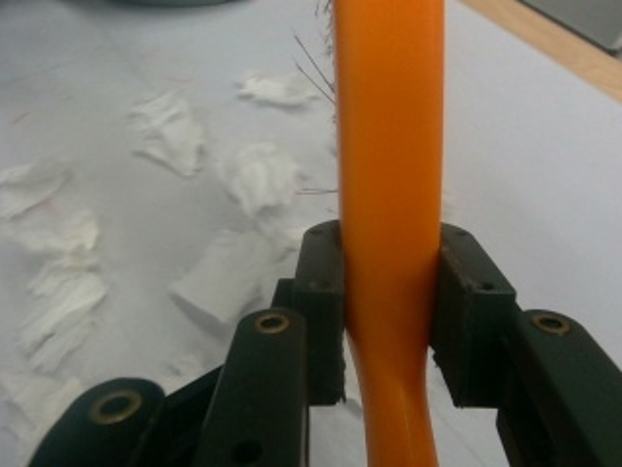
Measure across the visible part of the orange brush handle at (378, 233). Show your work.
True size ≈ 2.0 cm
Edges: (343, 233), (438, 233)
Apparent size = 438 − 343 = 95 px
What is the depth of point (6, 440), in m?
0.17
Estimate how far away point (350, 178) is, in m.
0.09
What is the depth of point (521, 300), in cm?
23.3
